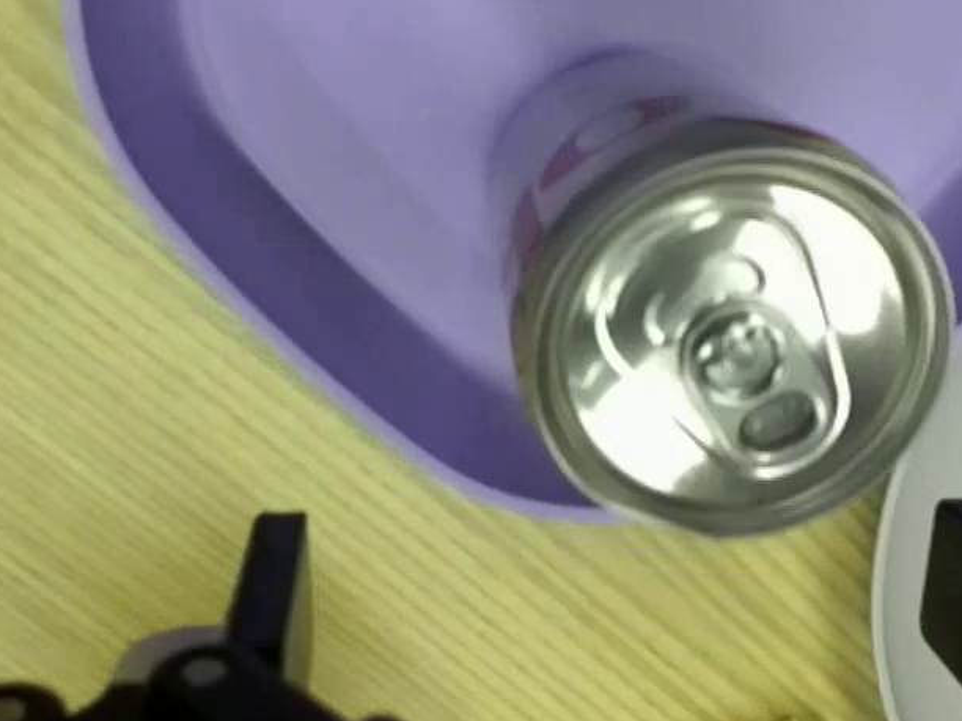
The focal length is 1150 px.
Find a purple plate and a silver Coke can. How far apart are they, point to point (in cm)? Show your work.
Purple plate: pixel (319, 16), depth: about 23.5 cm
Silver Coke can: pixel (731, 288), depth: about 16.0 cm
Offset across the image: about 9.0 cm
Depth offset = 23.5 - 16.0 = 7.5 cm
Total distance = sqrt(offset across the image^2 + depth offset^2) = sqrt(9.0^2 + 7.5^2) = 11.7 cm
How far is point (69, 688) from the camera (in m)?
0.307
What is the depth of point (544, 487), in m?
0.242
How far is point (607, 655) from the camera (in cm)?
29.5
